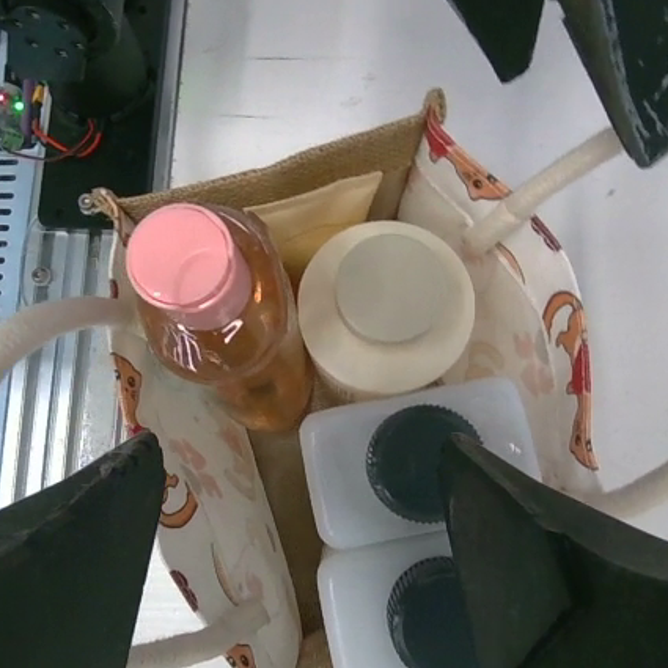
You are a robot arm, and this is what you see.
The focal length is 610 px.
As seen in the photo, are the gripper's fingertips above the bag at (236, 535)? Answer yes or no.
Yes.
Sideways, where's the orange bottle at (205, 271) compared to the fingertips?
2.7 cm left.
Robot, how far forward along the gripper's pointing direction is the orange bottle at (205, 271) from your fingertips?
4.7 cm.
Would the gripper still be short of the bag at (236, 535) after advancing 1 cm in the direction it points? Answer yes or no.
Yes.
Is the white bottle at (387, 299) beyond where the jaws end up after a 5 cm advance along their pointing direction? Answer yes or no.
Yes.
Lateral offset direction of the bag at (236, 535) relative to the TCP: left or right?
Left.
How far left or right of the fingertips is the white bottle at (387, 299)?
2.9 cm right.
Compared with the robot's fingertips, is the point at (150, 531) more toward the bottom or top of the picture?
Bottom.
